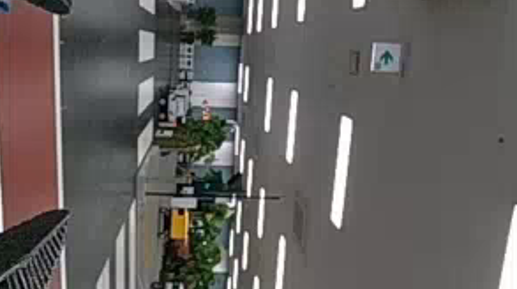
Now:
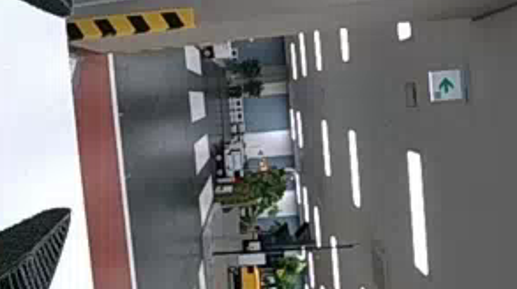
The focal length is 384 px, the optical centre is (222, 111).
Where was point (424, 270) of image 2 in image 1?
[338, 225]
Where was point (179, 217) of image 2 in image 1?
[115, 156]
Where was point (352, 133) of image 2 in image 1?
[294, 93]
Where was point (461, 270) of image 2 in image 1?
[369, 226]
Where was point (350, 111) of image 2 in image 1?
[296, 72]
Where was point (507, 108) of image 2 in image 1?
[434, 86]
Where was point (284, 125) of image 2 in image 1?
[232, 78]
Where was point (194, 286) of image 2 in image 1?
[124, 223]
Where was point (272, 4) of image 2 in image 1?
out of view
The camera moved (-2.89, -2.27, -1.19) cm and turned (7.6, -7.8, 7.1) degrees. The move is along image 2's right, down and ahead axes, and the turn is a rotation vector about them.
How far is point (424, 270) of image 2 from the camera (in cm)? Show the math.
Same point in image 1: (338, 225)
Lens distortion: small
Without the rotation = (338, 225) rotated by (-7.6, 7.8, -7.1) degrees = (424, 271)
Parallax in y = 271 - 270 = 1 px, too small to triangulate
Estimated depth ≈ 385.2 cm
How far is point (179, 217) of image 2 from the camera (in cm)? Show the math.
Same point in image 1: (115, 156)
Lens distortion: small
Without the rotation = (115, 156) rotated by (-7.6, 7.8, -7.1) degrees = (177, 217)
Parallax in x = 177 - 179 = -2 px, too small to triangulate
Estimated depth ≈ 500.3 cm
